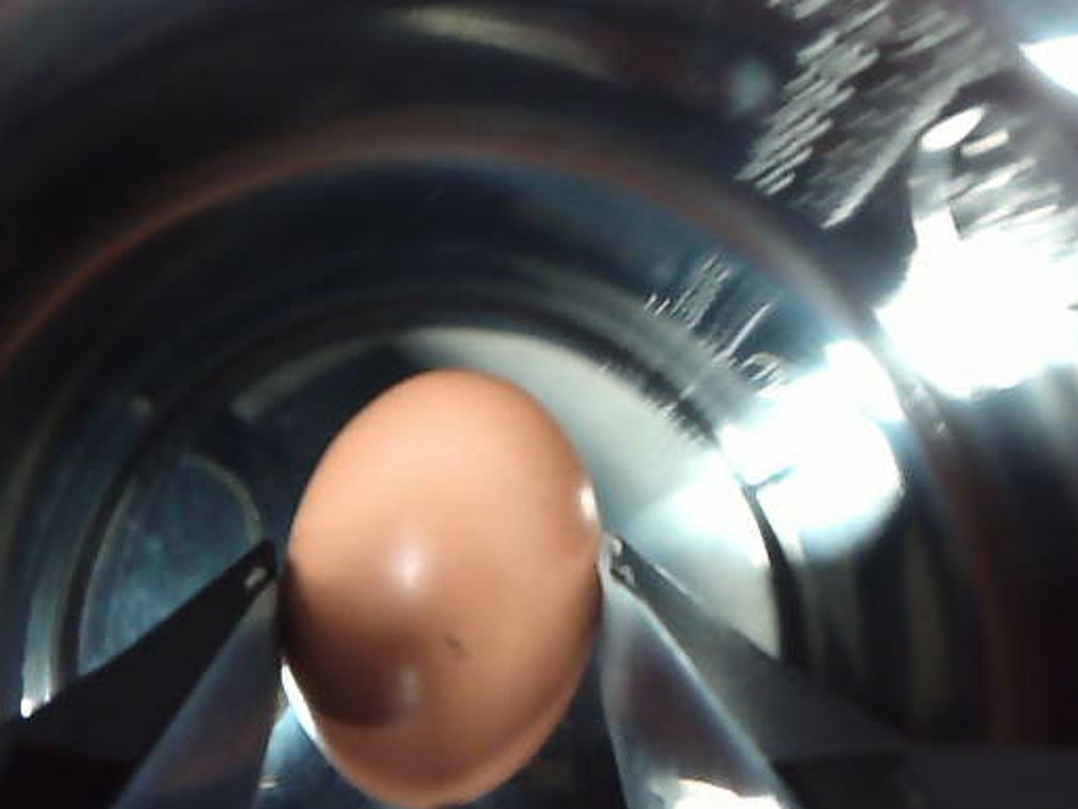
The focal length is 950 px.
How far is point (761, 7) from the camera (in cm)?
12.6
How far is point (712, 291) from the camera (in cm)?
17.2
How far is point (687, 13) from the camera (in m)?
0.13
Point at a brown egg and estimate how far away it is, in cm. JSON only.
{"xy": [441, 580], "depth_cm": 10.8}
